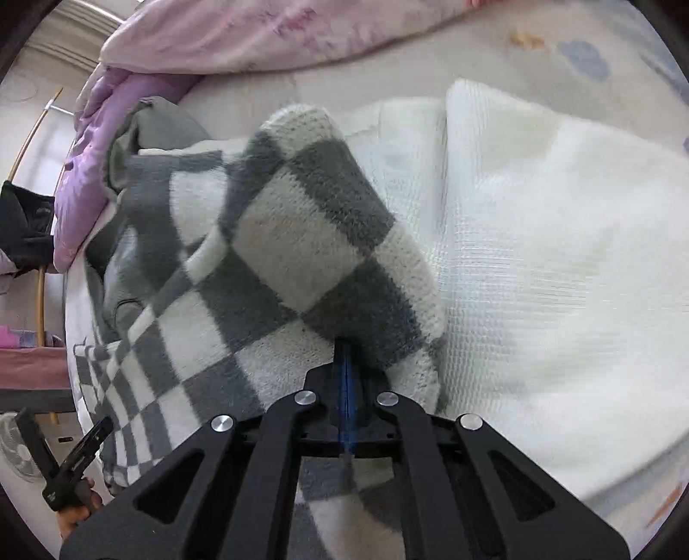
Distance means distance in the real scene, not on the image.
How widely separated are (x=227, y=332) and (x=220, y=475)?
86 millimetres

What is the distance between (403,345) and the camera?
98mm

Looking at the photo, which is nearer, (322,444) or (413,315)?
(322,444)

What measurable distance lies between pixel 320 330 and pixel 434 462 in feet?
0.24

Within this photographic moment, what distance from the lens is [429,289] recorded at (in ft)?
0.31

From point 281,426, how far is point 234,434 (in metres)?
0.01

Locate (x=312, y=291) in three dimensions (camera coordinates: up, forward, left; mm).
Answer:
(-2, 105, 13)

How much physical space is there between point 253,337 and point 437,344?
8.3 cm

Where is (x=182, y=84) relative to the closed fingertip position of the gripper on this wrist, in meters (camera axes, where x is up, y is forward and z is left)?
(0.291, 0.087, 0.208)

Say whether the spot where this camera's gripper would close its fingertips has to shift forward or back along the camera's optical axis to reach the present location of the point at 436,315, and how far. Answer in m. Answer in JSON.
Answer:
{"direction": "back", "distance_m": 0.033}

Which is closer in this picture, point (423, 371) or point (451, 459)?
point (451, 459)

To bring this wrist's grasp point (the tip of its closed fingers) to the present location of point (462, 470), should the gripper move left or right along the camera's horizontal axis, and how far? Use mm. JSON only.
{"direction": "right", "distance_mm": 30}

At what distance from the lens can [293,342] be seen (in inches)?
4.63

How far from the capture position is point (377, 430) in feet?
0.23

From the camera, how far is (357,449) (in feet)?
0.22

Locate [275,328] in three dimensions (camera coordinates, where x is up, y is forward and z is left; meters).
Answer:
(-0.019, 0.120, 0.033)

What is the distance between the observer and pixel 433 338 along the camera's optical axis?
0.10m

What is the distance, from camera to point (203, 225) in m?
0.15

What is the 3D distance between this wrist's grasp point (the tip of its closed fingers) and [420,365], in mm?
43

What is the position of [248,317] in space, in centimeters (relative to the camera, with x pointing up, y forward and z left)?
(-1.5, 12.3, 4.7)

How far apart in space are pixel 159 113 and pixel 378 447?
0.36m

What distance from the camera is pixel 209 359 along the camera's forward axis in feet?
0.42

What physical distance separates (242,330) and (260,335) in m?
0.01

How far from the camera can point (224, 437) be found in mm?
60

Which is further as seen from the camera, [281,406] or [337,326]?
[337,326]

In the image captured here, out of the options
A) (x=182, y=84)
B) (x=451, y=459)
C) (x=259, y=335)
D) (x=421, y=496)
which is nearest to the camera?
(x=421, y=496)

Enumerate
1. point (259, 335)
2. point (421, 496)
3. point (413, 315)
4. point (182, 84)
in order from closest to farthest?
point (421, 496), point (413, 315), point (259, 335), point (182, 84)
